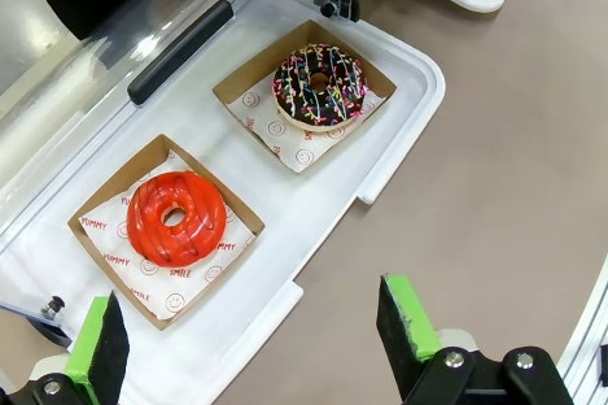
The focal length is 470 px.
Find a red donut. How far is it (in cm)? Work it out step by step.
Pixel: (175, 245)
Edges: (127, 219), (226, 219)
Span in pixels = 226 - 127 = 99 px
Physical span ≈ 9.0 cm
Distance = focal length * physical span / span in pixels = 470 * 9.0 / 99 = 42.7 cm
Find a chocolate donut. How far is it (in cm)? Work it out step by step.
Pixel: (319, 86)
Edges: (272, 86), (364, 86)
Span in pixels = 364 - 272 = 92 px
Physical span ≈ 9.2 cm
Distance = focal length * physical span / span in pixels = 470 * 9.2 / 92 = 47.0 cm
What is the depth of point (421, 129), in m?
0.438
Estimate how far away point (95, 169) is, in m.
0.469
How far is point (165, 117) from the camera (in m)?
0.489
